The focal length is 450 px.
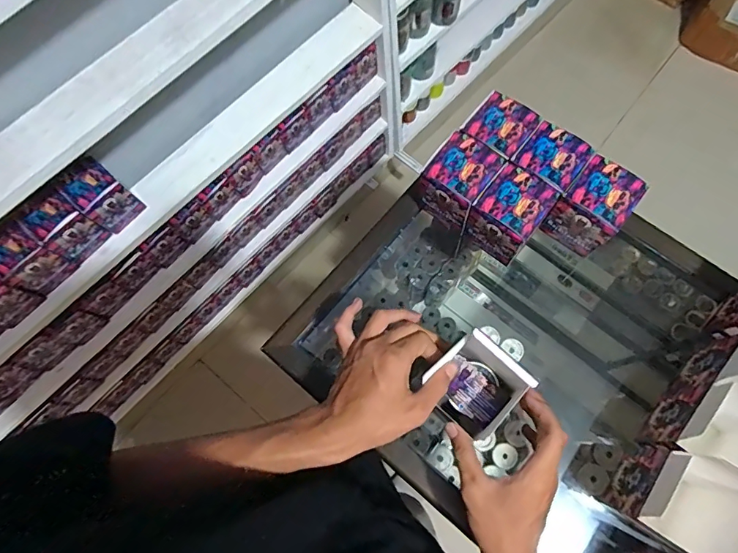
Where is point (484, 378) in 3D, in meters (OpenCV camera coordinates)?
(0.121, 0.106, 0.465)

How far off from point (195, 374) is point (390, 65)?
1.12 metres

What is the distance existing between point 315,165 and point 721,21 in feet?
5.16

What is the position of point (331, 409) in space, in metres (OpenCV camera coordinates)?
(-0.033, 0.121, 0.414)

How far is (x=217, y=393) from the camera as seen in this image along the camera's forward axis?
1.55 metres

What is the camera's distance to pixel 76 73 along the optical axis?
64.8 cm

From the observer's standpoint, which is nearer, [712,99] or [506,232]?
[506,232]

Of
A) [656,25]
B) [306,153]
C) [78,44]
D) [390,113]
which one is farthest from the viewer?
[656,25]

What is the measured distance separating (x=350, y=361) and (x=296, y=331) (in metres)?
0.16

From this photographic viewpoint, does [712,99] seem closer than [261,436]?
No

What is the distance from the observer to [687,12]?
168.0cm

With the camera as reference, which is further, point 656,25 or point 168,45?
point 656,25

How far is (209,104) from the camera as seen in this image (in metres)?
0.83

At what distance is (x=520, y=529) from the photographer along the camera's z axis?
381mm

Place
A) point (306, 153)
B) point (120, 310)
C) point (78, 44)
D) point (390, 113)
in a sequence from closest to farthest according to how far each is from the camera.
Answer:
1. point (78, 44)
2. point (120, 310)
3. point (306, 153)
4. point (390, 113)

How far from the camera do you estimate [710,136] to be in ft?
5.98

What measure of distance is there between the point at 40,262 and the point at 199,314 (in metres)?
0.47

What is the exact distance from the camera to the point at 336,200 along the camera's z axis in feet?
4.25

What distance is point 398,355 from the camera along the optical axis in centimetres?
40.8

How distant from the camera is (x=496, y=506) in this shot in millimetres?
388

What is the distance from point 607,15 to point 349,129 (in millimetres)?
1291

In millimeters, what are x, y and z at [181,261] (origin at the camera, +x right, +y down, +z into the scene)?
(-388, -31, 964)

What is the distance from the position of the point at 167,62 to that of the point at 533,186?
50.5 cm
